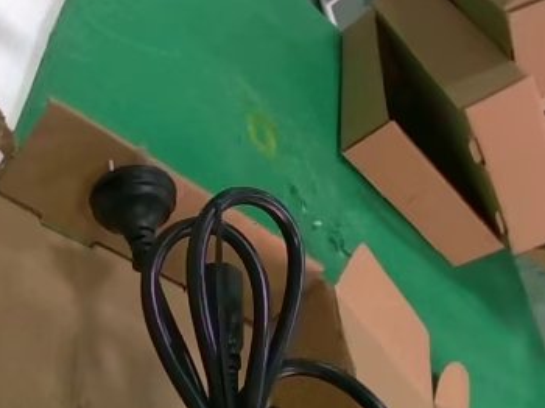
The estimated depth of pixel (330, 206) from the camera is 19.9 inches.
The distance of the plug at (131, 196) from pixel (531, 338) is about 22.1 inches.
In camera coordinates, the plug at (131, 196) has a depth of 9.8 inches.
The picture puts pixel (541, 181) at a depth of 21.1 inches.
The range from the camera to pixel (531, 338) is 26.7 inches.
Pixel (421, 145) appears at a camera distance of 25.0 inches.
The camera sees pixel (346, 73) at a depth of 25.9 inches.
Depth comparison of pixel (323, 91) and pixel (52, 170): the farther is pixel (323, 91).
